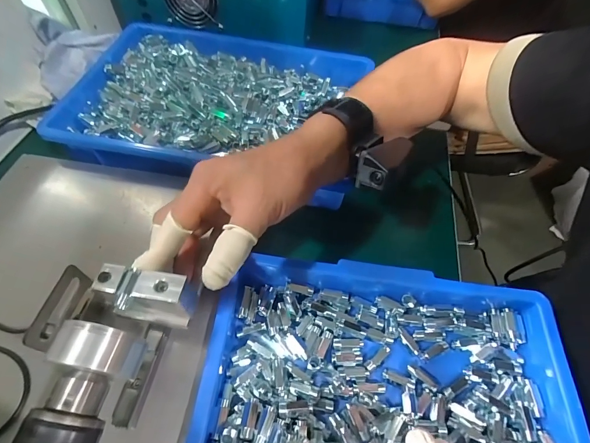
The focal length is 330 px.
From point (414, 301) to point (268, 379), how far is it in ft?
0.494

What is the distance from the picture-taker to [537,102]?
272mm

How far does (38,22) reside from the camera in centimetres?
42.3

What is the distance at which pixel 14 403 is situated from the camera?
25.1cm

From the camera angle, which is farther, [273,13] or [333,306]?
[273,13]

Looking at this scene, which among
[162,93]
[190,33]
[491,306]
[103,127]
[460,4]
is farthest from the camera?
[460,4]

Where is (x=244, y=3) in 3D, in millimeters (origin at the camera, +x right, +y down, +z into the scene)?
(-73, -320, 483)

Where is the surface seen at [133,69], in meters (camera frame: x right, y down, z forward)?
(-0.213, -0.200, 0.435)

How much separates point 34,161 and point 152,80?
0.553 feet

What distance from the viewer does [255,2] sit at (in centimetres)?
48.1

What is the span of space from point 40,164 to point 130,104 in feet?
0.409

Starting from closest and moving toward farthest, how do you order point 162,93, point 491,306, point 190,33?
point 491,306 < point 162,93 < point 190,33

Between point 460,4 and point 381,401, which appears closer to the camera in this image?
point 381,401

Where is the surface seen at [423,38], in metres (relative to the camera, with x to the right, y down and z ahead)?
(0.258, -0.368, 0.663)

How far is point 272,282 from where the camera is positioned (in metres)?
0.330

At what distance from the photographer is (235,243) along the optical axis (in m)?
0.217

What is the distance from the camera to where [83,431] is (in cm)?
17.8

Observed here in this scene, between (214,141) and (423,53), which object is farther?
(214,141)

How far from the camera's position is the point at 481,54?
1.069 ft

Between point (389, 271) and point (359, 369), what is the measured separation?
3.57 inches

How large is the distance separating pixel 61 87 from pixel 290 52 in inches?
12.35

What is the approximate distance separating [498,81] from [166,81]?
1.225 ft

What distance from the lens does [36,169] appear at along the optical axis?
0.381m
